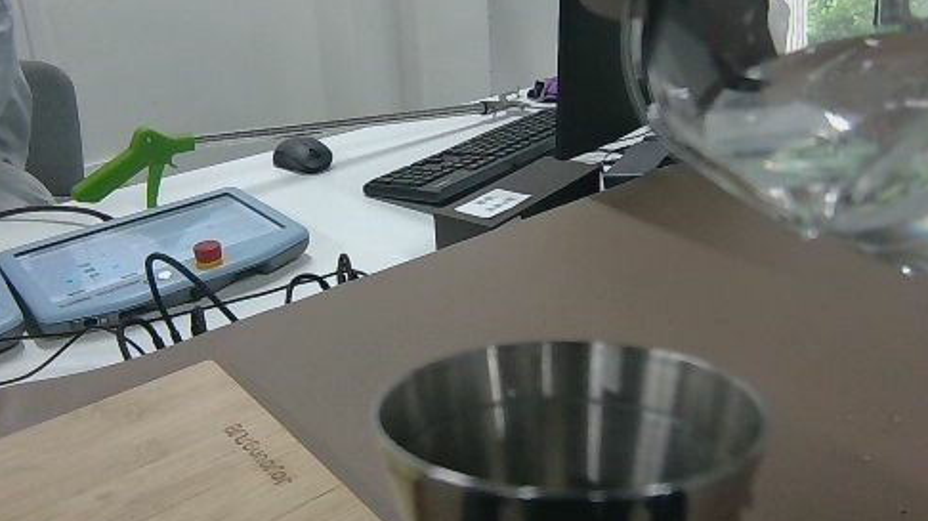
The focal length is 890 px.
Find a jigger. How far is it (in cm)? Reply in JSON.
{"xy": [571, 476], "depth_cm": 17.5}
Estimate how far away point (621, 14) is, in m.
0.14
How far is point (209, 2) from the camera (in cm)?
260.8
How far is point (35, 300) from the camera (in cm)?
89.6
